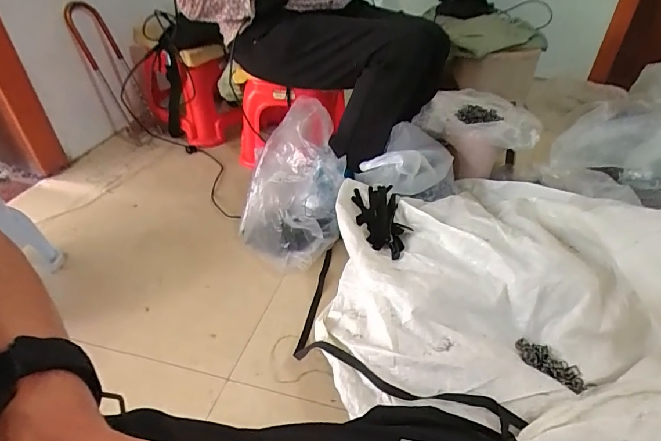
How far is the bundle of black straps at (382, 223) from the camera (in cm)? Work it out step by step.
Endpoints: (368, 187), (400, 256)
True size ≈ 15.3 cm
Apparent size = √((400 − 368)² + (256 − 187)²) = 76 px
Focal length ≈ 410 px
Depth = focal length × true size ÷ apparent size = 410 × 15.3 ÷ 76 = 82.5 cm
